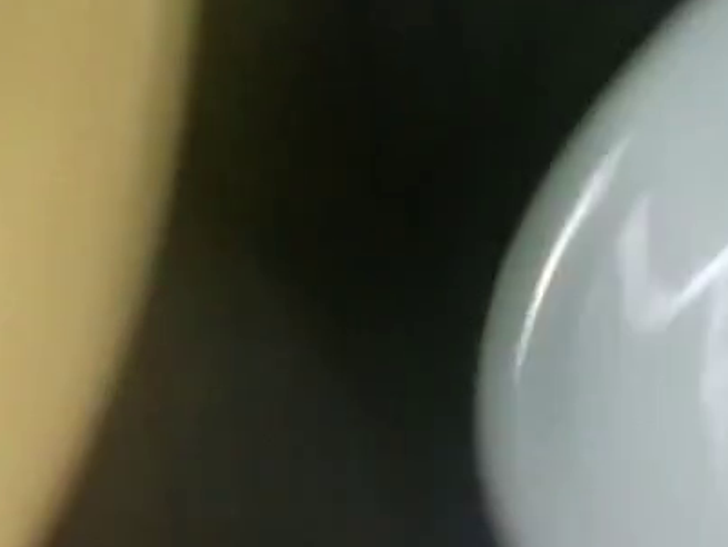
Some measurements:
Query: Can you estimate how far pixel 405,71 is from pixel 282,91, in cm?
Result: roughly 1.5 centimeters
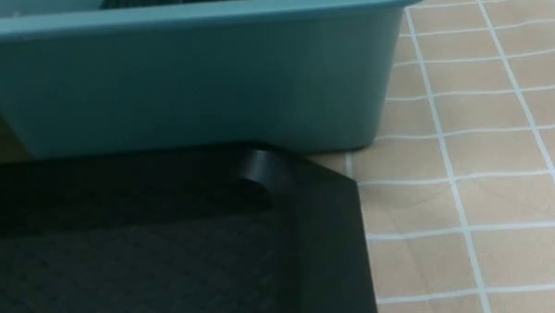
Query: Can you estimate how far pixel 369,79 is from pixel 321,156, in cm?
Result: roughly 5.3 centimeters
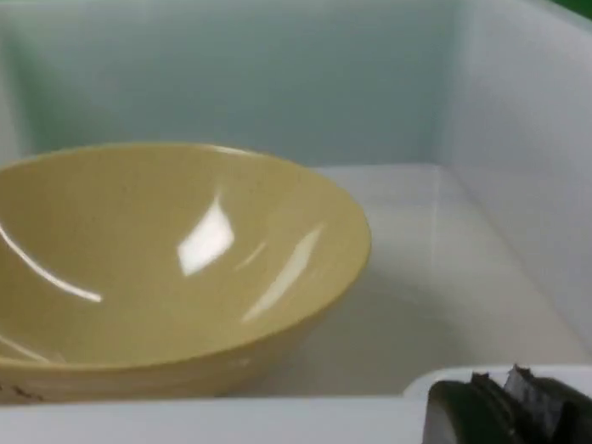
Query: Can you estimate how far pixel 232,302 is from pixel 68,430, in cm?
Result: roughly 25.8 centimeters
